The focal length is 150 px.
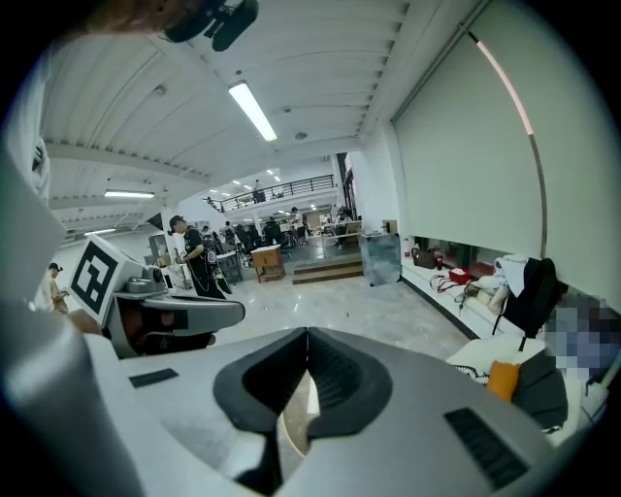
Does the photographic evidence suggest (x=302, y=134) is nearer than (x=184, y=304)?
No

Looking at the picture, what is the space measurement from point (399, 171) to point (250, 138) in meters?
2.555

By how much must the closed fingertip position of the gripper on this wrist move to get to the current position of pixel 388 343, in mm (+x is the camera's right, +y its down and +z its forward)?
(705, 740, 994)

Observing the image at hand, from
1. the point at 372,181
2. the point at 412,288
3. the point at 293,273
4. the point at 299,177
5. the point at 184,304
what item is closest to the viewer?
the point at 184,304

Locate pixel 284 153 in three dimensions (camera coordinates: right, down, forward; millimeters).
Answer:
(-567, -2229, 2852)

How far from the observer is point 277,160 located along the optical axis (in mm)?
2920

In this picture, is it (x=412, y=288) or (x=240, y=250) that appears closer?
(x=412, y=288)

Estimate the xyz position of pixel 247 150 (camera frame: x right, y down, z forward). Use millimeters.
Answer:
(-1281, -2123, 2508)

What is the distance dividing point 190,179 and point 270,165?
186.4 centimetres

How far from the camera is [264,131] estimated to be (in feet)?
5.308

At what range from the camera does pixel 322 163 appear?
168.76 inches

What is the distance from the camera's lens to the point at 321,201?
15.027ft

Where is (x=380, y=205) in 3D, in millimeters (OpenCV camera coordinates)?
(1323, -922, 2522)

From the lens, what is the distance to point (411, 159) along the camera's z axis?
155.1 centimetres

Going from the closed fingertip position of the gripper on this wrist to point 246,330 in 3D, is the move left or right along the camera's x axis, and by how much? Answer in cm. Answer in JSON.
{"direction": "left", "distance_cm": 77.8}

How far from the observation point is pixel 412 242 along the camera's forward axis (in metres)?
1.961

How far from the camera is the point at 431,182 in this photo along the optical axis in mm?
1335

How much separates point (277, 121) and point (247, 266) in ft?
11.552

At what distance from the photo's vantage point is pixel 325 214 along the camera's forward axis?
4.675 metres

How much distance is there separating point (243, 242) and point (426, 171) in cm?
415.2

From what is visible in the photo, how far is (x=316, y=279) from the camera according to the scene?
281.4 cm

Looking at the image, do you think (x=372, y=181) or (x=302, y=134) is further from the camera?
(x=372, y=181)

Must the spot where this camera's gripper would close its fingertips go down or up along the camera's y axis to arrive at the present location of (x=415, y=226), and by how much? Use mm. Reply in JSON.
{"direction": "up", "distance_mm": 447}

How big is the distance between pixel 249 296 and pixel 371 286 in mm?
2162

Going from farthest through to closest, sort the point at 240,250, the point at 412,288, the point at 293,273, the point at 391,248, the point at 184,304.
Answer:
the point at 240,250
the point at 293,273
the point at 391,248
the point at 412,288
the point at 184,304

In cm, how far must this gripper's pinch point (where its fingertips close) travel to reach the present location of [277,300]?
237.7

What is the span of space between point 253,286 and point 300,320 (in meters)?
1.788
